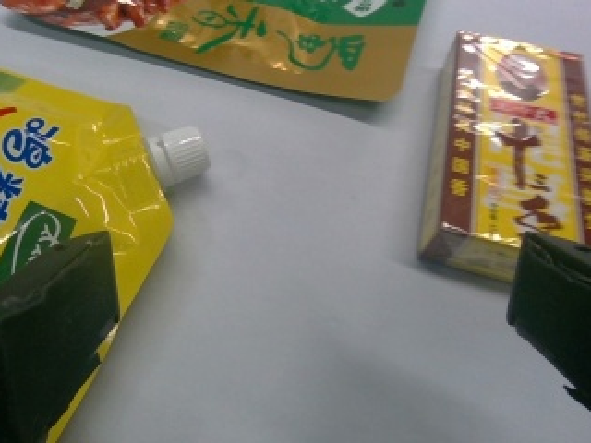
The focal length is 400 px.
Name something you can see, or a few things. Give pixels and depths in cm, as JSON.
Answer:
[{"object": "stiff spout", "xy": [178, 155], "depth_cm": 16.2}]

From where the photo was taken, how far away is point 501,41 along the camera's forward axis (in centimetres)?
19.2

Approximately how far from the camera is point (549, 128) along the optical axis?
0.539ft

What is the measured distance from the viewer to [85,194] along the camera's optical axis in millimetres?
145

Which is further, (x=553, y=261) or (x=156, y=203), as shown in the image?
(x=156, y=203)

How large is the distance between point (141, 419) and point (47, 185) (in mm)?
90

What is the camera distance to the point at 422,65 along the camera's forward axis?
0.22 m

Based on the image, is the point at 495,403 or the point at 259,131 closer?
the point at 495,403

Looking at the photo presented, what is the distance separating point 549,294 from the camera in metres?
0.08

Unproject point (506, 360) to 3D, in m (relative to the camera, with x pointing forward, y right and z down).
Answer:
(0.145, 0.075, 0.049)

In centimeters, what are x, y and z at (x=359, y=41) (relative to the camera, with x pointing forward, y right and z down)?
(21.0, 3.3, -9.4)

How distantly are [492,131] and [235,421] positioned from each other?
0.471ft

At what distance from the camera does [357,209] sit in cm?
17.2

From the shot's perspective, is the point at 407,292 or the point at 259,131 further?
the point at 259,131

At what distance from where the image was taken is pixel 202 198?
172 millimetres

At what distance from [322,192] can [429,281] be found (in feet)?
0.19

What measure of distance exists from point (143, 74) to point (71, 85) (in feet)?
0.12

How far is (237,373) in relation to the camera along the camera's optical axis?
0.451 feet
